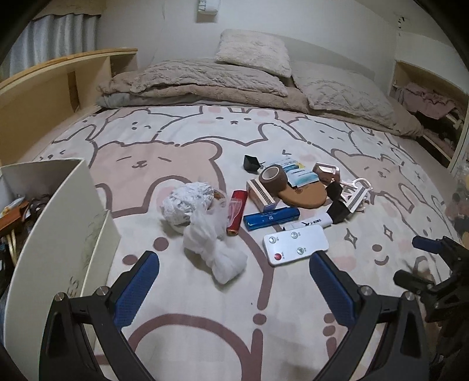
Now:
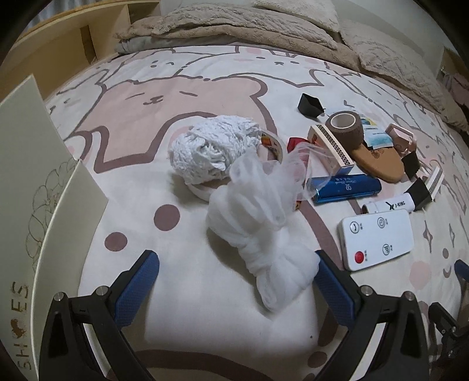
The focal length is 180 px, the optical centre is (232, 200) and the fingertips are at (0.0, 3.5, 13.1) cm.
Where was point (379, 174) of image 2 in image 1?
[299, 205]
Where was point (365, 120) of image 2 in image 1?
[295, 165]
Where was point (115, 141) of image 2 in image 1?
[117, 196]
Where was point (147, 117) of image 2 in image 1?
[137, 179]
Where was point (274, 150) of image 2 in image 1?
[222, 201]
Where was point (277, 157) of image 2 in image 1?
[223, 204]
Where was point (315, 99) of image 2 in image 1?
[254, 158]
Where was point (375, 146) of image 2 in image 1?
[300, 184]
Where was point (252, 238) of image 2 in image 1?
[204, 247]
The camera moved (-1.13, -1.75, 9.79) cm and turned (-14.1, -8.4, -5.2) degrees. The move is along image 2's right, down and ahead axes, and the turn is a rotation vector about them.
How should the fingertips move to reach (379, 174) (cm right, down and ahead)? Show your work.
Match in image 1: (299, 205)
Lens distortion: too large to triangulate
Estimated depth ≈ 13.9 cm
Right of the camera ≈ 15.1 cm
Down from the camera ≈ -2.7 cm
From the fingertips = (right, down, depth) - fingertips = (15.1, -2.7, 13.9) - (0.0, 3.5, 13.1) = (15.1, -6.2, 0.8) cm
Would the fingertips close on that exact spot? no
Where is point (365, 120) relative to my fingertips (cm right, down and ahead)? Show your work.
Match in image 1: (295, 165)
Lens distortion: too large to triangulate
Estimated depth ≈ 18.1 cm
Right of the camera ≈ 18.6 cm
Down from the camera ≈ -11.3 cm
From the fingertips = (right, down, depth) - fingertips = (18.6, -11.3, 18.1) - (0.0, 3.5, 13.1) = (18.6, -14.8, 5.0) cm
Would the fingertips close on that exact spot? no
